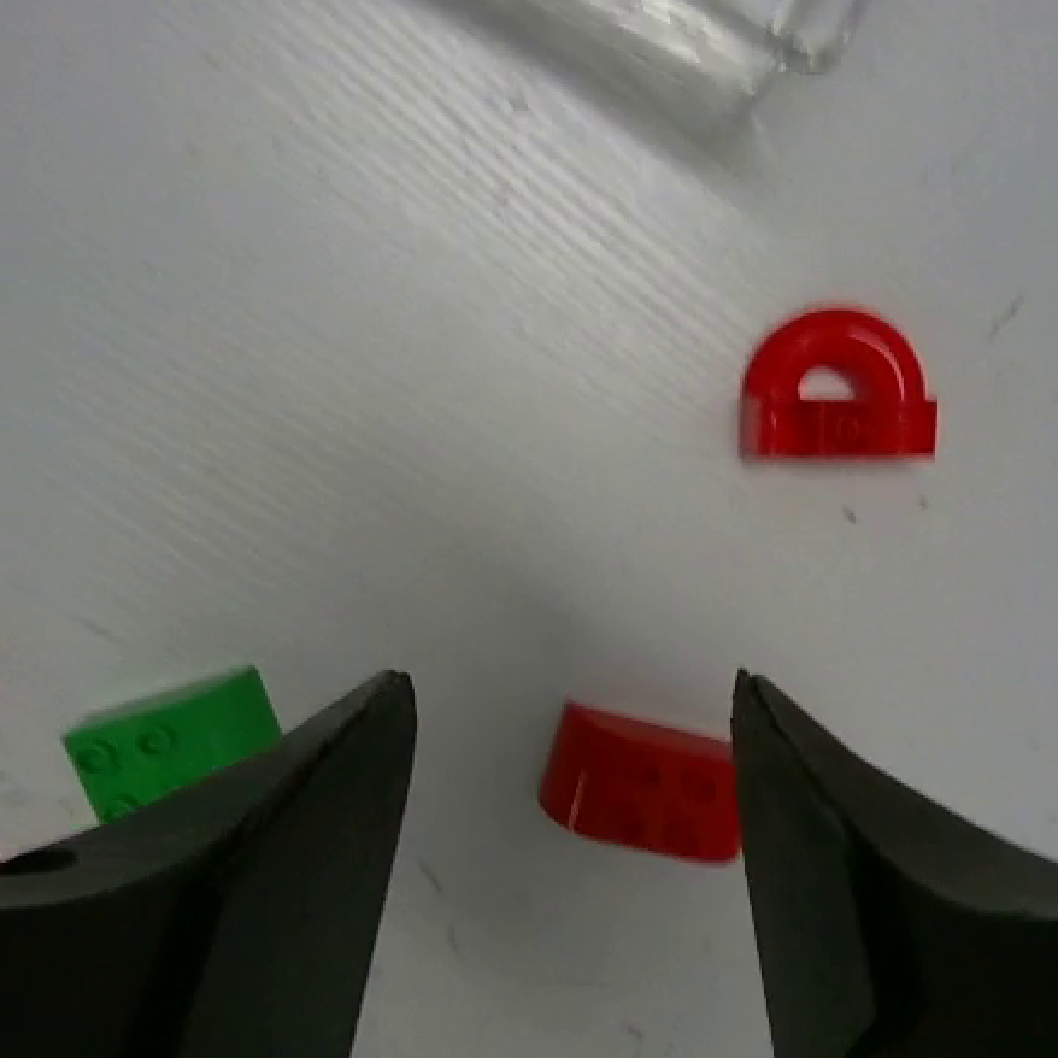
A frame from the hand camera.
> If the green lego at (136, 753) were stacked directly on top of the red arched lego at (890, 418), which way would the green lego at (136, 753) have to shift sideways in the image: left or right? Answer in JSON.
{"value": "right"}
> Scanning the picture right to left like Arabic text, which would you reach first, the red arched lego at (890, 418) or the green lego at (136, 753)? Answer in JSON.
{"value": "the red arched lego"}
